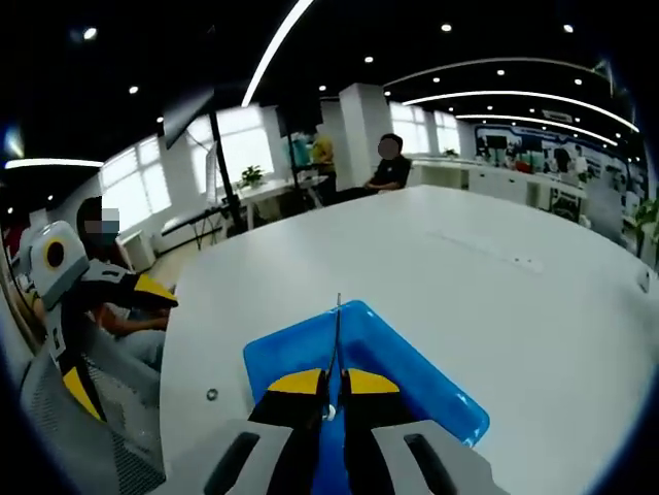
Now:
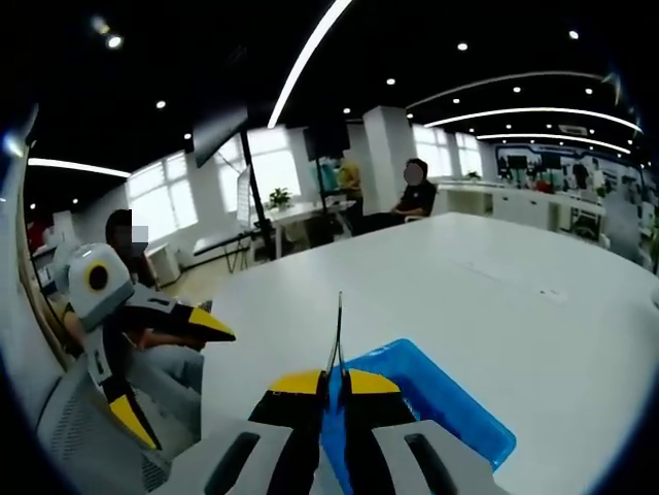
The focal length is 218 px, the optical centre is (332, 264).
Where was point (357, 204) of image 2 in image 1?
[330, 179]
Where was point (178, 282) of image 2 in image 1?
[153, 268]
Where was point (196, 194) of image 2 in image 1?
[168, 177]
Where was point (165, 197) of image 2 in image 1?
[138, 183]
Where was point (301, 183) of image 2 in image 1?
[274, 160]
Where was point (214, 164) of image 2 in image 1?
[186, 146]
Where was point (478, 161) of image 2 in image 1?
[456, 139]
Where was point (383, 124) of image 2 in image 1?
[359, 100]
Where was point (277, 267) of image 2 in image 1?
[246, 240]
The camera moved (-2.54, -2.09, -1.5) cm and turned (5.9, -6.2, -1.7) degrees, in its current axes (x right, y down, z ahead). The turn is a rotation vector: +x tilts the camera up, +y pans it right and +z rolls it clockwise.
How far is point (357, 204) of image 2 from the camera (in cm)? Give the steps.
Same point in image 1: (330, 179)
Lens distortion: small
Without the rotation = (330, 179) rotated by (-5.9, 6.2, 1.7) degrees = (355, 204)
Parallax in x = 355 − 357 = -2 px, too small to triangulate
Depth by eye ≈ 254.9 cm
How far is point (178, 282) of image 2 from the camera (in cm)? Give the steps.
Same point in image 1: (153, 268)
Lens distortion: too large to triangulate
Depth by eye ≈ 324.4 cm
